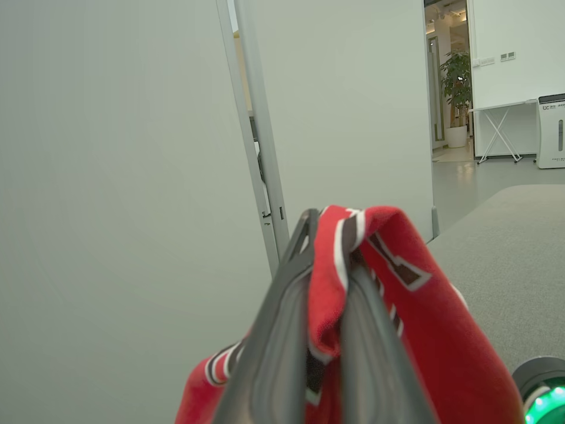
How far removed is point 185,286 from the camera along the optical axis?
0.630m

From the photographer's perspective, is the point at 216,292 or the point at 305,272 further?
the point at 216,292

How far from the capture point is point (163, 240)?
0.598 m

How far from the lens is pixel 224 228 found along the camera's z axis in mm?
680

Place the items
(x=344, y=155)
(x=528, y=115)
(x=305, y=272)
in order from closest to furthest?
(x=305, y=272)
(x=344, y=155)
(x=528, y=115)

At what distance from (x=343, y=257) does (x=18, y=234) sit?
1.847ft

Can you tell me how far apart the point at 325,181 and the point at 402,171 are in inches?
18.52

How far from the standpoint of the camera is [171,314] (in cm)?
61.5

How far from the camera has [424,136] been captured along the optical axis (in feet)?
4.140

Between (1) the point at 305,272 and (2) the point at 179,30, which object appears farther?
(2) the point at 179,30

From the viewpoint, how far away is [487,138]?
138.05 inches

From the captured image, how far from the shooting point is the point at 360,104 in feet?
3.119

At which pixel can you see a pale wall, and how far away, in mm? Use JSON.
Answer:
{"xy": [84, 176], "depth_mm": 508}

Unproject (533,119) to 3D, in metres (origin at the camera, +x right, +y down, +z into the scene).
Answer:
(2.950, -1.093, 3.012)

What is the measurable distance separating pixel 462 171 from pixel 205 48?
3632 millimetres

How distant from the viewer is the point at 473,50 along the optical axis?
10.563ft

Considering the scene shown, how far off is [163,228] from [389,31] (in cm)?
105.0

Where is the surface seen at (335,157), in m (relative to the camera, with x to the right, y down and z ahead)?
(0.169, -0.171, 0.894)

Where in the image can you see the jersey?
(408,306)
